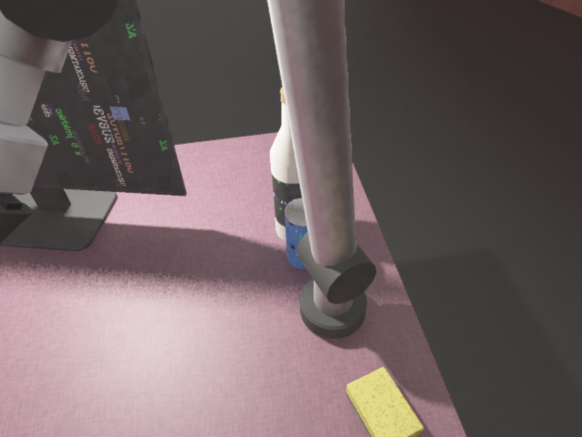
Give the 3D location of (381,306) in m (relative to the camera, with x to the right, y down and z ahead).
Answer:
(0.151, 0.147, 0.767)

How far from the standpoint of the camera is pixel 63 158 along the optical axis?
0.813m

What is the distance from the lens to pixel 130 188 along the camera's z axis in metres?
0.847

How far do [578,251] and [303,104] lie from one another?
1.892m

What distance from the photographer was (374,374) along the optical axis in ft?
2.152

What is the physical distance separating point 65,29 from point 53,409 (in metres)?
0.562

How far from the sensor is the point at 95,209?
935 millimetres

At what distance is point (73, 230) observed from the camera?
2.941ft

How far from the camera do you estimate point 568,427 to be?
1.413m

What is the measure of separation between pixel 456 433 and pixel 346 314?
22.1 centimetres

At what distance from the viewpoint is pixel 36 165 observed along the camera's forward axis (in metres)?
0.354

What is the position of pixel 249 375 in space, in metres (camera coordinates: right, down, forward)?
(-0.062, 0.235, 0.690)

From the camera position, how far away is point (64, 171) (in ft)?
2.740

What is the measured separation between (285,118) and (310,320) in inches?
12.32

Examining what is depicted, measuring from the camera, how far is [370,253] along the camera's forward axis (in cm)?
84.7

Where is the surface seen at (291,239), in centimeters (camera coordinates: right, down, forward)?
(0.1, 3.6, 77.5)

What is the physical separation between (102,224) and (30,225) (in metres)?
0.139
